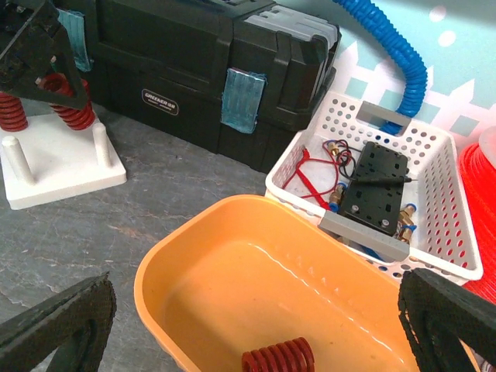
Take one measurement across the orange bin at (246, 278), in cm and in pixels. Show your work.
Real size ≈ 20.7 cm
Opposite edges: (135, 283), (395, 283)
Size in the image = 395 - 135 = 260 px
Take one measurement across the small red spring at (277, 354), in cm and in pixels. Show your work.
Real size ≈ 5.3 cm
Opposite edges: (243, 354), (312, 354)
Size in the image = 312 - 243 = 69 px
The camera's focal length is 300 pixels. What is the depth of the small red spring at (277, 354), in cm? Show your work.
Depth = focal length * real size / size in the image = 300 * 5.3 / 69 = 23.0 cm
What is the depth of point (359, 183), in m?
0.40
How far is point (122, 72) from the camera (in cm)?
40.7
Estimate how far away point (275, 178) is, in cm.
31.3
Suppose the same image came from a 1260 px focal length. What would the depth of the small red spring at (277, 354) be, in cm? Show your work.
Depth = focal length * real size / size in the image = 1260 * 5.3 / 69 = 96.8 cm
